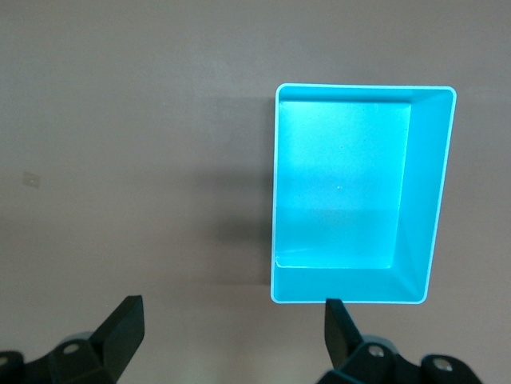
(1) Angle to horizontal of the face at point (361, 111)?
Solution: 0 degrees
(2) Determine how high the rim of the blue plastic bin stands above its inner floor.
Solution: 0.099 meters
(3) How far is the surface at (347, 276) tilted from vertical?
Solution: 3 degrees
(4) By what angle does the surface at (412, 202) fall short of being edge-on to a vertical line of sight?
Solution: 3 degrees
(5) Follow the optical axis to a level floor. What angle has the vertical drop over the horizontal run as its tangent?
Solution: 78 degrees
